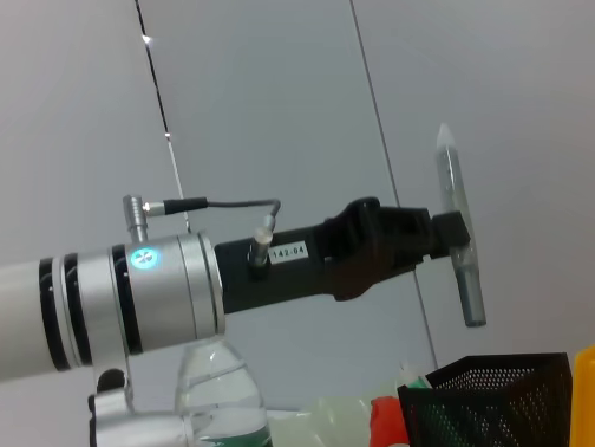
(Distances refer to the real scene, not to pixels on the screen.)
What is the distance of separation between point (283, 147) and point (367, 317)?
0.734 ft

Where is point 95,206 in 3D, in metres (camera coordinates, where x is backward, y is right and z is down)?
(-0.954, -0.264, -0.023)

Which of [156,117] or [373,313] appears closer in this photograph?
[373,313]

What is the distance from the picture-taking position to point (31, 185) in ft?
2.983

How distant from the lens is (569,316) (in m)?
0.599

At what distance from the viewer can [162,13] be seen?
99.9cm

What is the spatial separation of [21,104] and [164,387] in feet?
1.336

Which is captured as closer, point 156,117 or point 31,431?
point 31,431

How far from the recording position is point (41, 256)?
2.966 ft

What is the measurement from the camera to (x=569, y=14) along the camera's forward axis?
1.824 ft

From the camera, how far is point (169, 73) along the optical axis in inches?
39.76

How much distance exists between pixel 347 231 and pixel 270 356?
570 mm

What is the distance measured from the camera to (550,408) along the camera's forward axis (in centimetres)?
38.4

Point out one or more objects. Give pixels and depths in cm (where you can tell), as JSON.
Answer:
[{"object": "art knife", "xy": [470, 289]}, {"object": "pen holder", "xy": [490, 419], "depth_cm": 36.7}]

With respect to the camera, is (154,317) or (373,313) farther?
(373,313)

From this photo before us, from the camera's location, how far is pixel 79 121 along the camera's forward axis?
960 millimetres

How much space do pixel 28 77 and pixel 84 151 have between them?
0.371 feet

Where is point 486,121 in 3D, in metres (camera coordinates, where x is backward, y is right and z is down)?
(-0.628, 0.168, -0.091)
